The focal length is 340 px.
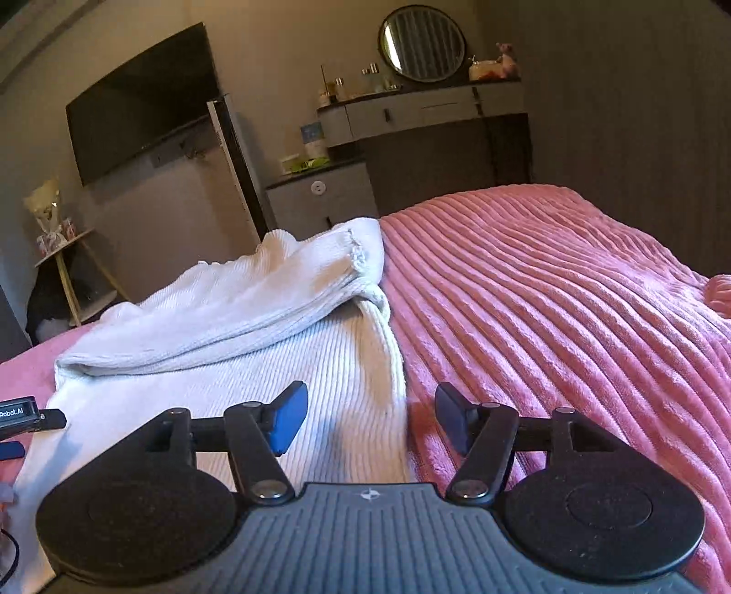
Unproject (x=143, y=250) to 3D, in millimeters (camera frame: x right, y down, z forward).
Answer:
(-1323, -343, 1642)

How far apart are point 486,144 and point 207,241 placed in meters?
1.60

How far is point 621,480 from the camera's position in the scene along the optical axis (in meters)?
0.05

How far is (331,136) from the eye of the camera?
1.21 meters

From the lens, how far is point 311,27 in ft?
3.86

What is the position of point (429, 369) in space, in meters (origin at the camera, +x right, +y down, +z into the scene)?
(0.033, 0.034, 0.186)

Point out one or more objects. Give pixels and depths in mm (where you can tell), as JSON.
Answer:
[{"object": "wall TV", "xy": [142, 101], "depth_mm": 1189}, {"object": "bedspread", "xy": [548, 320], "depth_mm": 185}, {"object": "folded band", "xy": [256, 297]}]

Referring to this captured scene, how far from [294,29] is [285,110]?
1.434 feet

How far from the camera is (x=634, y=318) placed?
15.9cm

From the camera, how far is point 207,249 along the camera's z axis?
1.73 m

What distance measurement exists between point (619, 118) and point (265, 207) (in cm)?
143.2

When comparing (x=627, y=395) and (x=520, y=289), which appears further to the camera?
(x=520, y=289)

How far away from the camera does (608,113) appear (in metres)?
0.73

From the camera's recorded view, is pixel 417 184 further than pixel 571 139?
Yes

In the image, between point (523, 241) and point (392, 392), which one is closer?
point (392, 392)

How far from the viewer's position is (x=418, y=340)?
209 millimetres

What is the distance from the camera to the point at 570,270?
0.23 metres

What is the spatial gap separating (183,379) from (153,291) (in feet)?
6.33
